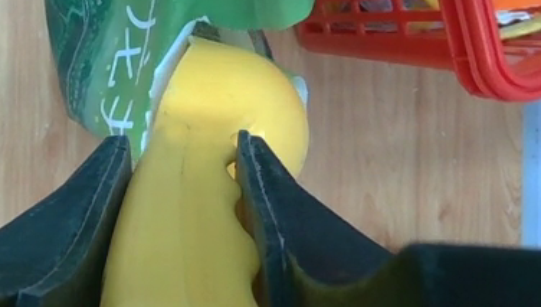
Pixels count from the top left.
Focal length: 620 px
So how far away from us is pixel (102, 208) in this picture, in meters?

About 0.099 meters.

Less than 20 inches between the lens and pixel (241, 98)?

Yes.

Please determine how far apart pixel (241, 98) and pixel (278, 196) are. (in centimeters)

About 7.5 centimeters.

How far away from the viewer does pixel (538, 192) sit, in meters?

About 0.649 meters.

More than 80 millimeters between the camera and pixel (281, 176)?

Yes.

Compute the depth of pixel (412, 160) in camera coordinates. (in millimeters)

About 583 millimeters.

